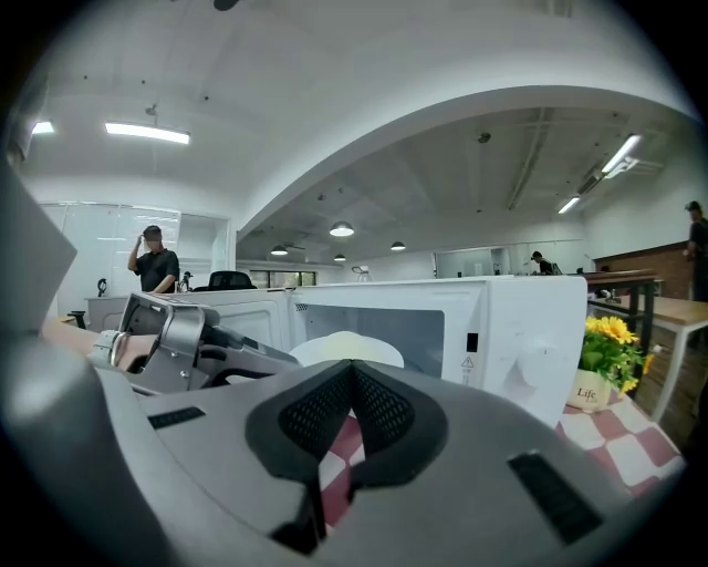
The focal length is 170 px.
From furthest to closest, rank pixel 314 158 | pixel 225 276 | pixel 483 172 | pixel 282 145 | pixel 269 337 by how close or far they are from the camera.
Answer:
pixel 483 172, pixel 282 145, pixel 314 158, pixel 225 276, pixel 269 337

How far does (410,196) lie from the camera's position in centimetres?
461.8

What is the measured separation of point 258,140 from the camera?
2.121 metres

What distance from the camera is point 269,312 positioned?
292mm

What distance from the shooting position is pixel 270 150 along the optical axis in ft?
7.079

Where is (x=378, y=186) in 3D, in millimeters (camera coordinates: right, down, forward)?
(596, -2492, 4056)

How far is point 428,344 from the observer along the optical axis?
1.344ft

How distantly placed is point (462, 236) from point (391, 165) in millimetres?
3976

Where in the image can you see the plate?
[344,347]

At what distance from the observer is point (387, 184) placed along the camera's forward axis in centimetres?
398.9

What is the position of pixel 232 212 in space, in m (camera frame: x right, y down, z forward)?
(-2.402, -1.335, 2.679)

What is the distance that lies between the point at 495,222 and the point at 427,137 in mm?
4407

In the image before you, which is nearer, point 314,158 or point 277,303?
point 277,303

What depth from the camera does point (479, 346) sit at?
146mm

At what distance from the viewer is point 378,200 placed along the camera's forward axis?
482.8cm

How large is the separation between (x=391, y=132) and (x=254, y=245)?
19.178 ft

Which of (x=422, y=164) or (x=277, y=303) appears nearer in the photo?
(x=277, y=303)

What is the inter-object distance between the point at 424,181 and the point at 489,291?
480.7 centimetres
